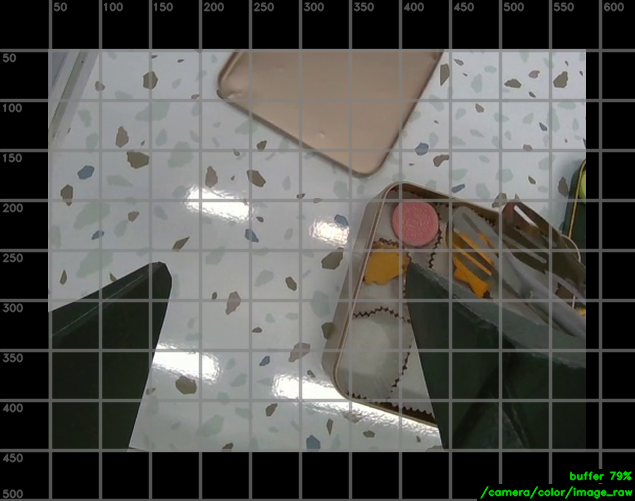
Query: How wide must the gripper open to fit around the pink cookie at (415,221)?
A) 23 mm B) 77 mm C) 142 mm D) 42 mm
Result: D
